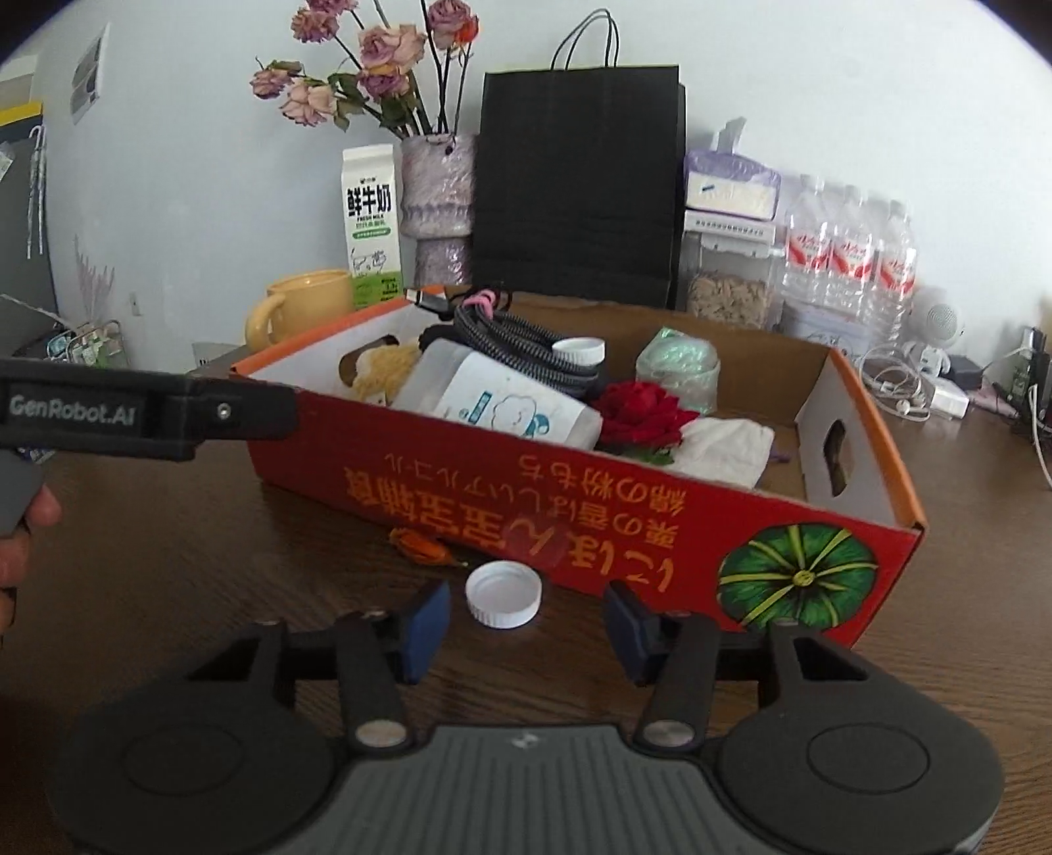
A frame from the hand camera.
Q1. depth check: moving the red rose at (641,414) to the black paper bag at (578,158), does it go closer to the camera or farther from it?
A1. farther

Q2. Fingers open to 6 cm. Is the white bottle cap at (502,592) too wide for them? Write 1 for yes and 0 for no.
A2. 0

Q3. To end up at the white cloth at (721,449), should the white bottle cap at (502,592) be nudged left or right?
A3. right

